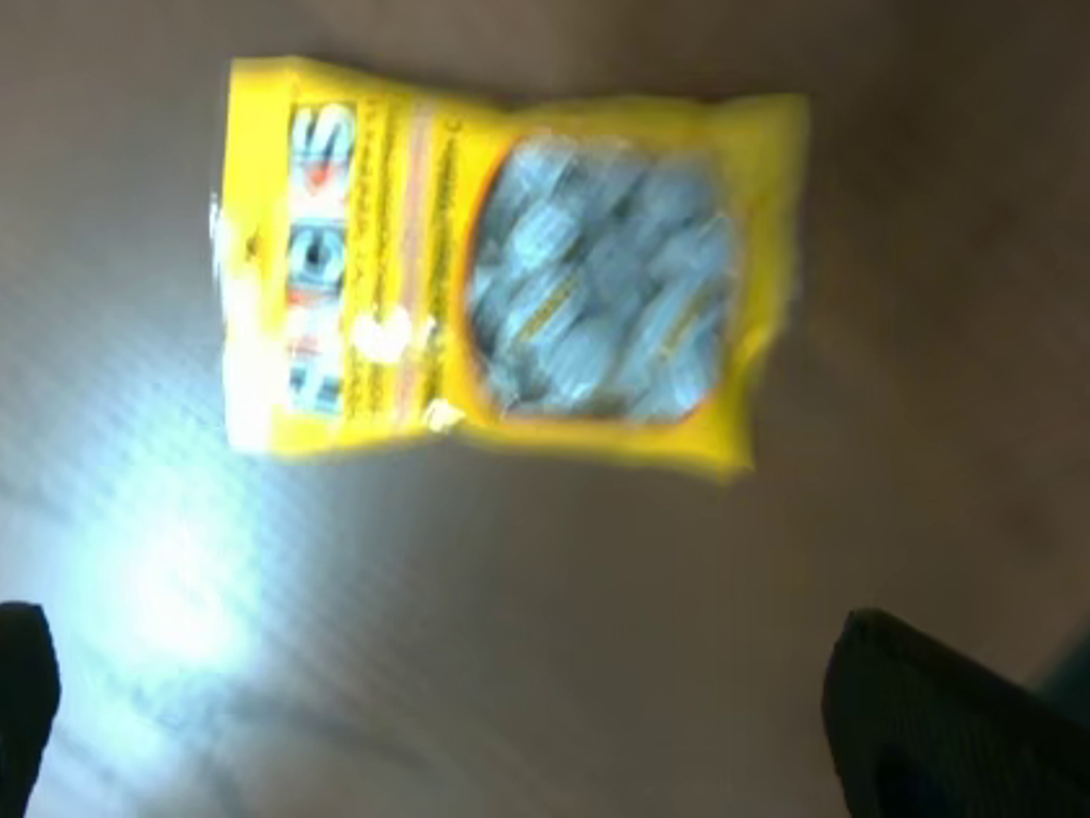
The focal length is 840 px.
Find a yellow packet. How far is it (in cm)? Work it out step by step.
Pixel: (506, 273)
Opposite edges: (215, 251), (788, 295)
Size in the image = √((788 - 215)² + (295 - 251)²) = 575 px
Real size ≈ 17.4 cm
Distance from the camera = focal length × real size / size in the image = 840 × 17.4 / 575 = 25.4 cm
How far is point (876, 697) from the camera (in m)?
0.084
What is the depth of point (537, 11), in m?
0.249
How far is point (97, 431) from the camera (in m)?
0.276
